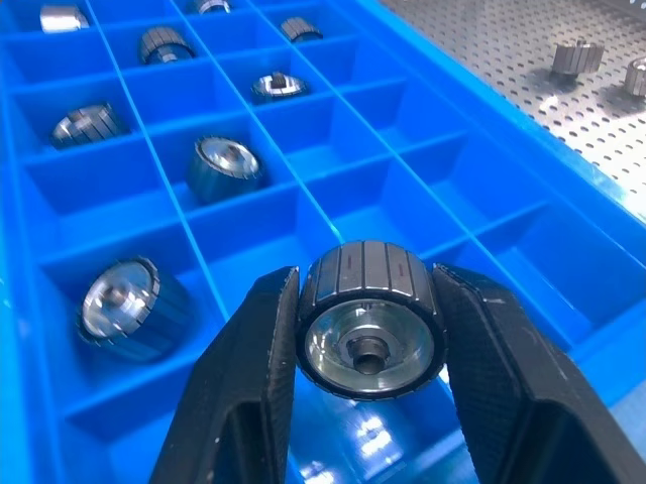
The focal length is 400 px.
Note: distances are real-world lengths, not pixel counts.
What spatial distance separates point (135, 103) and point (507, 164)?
7.94 inches

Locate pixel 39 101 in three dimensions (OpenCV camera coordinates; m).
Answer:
(-0.146, -0.073, 0.197)

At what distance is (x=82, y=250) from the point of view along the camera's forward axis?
0.461ft

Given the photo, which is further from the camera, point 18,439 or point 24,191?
point 24,191

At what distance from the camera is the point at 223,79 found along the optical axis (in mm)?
218

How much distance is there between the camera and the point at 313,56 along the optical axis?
256 mm

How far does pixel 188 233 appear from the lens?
0.483 ft

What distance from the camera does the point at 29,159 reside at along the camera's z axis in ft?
0.544

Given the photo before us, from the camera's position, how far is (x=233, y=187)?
7.16 inches

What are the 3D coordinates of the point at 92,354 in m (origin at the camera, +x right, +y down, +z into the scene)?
(-0.086, 0.040, 0.142)

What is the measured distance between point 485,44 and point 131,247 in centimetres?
38.3

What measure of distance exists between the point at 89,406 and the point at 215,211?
8.1 centimetres

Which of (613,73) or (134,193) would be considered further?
(613,73)

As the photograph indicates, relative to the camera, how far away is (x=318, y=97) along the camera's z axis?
0.703 ft

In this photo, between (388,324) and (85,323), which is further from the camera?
(85,323)

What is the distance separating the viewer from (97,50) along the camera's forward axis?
0.238m

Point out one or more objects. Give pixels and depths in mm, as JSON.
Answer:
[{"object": "couple", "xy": [572, 55], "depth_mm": 337}, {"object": "roller", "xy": [370, 336], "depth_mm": 85}]
